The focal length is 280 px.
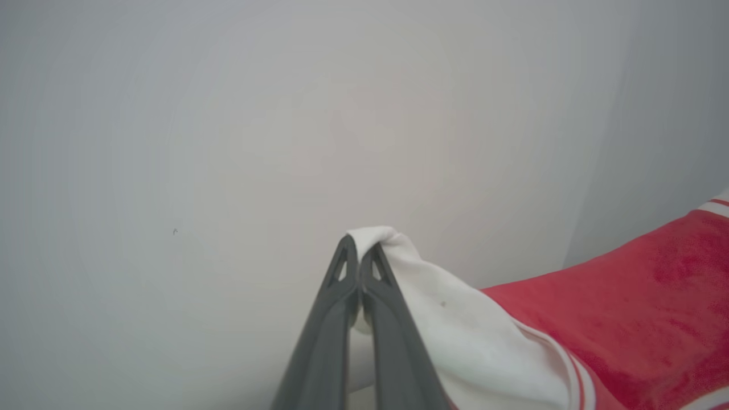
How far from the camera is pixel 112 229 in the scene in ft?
1.038

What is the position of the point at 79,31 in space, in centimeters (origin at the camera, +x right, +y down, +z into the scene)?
(-27.2, -15.7, 25.0)

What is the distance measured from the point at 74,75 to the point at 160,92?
0.076 m

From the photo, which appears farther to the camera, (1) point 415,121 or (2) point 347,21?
(1) point 415,121

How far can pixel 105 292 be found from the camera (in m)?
0.329

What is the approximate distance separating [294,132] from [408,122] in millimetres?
159

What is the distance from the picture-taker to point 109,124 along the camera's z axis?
0.287 m

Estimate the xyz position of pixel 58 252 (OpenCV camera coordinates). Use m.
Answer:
(-0.347, 0.063, 0.302)

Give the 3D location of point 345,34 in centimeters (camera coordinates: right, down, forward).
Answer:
(-2.4, -19.3, 33.4)

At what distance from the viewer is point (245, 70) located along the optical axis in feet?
1.017

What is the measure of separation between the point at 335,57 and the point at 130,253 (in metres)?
0.340

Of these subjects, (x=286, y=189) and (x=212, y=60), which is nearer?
(x=212, y=60)

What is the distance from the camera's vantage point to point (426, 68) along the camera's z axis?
0.383 metres

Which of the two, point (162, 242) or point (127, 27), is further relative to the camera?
point (162, 242)

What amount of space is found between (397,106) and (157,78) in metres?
0.279

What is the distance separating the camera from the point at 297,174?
0.366 meters

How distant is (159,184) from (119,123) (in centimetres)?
7.4

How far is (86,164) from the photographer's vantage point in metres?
0.291

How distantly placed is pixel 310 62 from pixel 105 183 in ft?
0.877

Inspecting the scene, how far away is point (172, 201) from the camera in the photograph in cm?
32.9

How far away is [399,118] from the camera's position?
1.294ft
